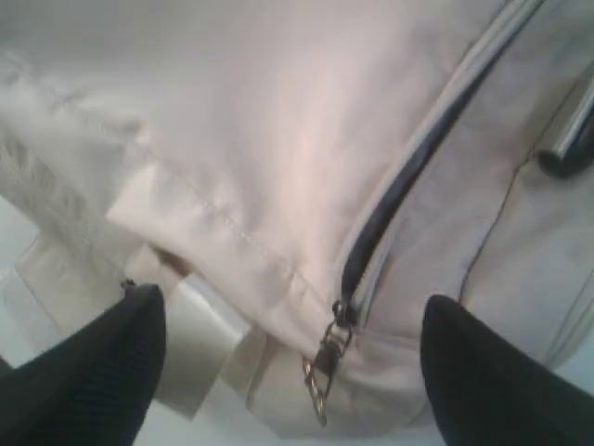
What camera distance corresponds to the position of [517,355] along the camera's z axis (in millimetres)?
90

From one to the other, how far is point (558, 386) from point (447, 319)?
0.089ft

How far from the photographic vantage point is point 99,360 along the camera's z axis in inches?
3.25

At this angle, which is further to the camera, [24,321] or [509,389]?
[24,321]

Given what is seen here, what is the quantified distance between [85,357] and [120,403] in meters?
0.018

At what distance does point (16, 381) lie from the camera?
72mm

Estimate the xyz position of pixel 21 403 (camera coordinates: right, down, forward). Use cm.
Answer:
(-3.9, 2.9, 6.5)

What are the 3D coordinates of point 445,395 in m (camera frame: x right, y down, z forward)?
(0.034, 0.043, 0.104)

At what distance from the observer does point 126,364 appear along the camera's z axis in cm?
9.5

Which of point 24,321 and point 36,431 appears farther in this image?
point 24,321

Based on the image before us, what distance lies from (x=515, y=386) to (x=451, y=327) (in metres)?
0.024

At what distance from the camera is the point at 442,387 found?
0.347 feet

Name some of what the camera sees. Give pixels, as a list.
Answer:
- metal ring (316, 390)

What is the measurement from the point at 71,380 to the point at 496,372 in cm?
7.2

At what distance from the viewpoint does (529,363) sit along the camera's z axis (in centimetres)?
8.7

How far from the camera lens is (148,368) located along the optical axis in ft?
0.352

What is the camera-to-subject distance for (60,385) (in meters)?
0.072
